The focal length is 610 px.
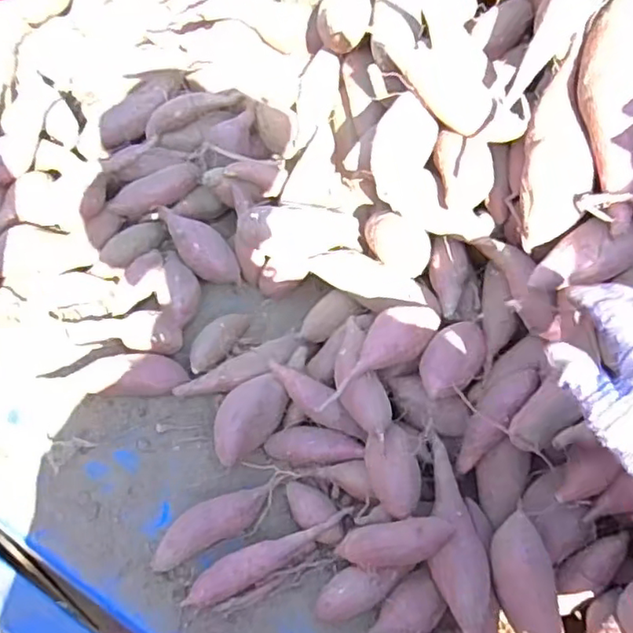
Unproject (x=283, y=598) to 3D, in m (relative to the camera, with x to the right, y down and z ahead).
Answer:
(-0.030, 0.254, 0.550)

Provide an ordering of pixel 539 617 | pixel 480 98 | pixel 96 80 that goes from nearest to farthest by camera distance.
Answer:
pixel 539 617
pixel 480 98
pixel 96 80

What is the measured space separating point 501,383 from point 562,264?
0.129 m

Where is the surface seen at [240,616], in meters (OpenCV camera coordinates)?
(-0.066, 0.262, 0.535)

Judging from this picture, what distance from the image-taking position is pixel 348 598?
52.4 centimetres

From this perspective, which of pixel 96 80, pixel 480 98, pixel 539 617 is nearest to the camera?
pixel 539 617

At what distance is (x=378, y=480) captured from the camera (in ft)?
1.846

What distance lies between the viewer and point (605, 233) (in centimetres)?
52.9

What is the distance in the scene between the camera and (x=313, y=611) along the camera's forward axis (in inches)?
21.50

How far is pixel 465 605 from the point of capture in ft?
1.650

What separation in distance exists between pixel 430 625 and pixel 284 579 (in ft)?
0.438

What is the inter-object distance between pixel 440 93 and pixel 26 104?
0.636 meters

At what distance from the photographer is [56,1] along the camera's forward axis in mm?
1152

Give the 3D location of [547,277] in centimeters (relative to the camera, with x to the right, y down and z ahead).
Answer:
(20.0, -3.4, 52.9)

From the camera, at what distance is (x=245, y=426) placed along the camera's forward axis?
0.605 metres

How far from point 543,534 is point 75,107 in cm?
91.6

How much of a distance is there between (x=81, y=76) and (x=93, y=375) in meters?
0.634

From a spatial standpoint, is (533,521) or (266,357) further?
(266,357)

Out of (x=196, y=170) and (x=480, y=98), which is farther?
(x=196, y=170)

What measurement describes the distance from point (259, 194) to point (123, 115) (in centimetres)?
23.3

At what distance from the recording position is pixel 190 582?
1.817 ft

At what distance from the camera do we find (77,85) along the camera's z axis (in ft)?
3.386

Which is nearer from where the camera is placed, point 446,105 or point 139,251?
point 446,105
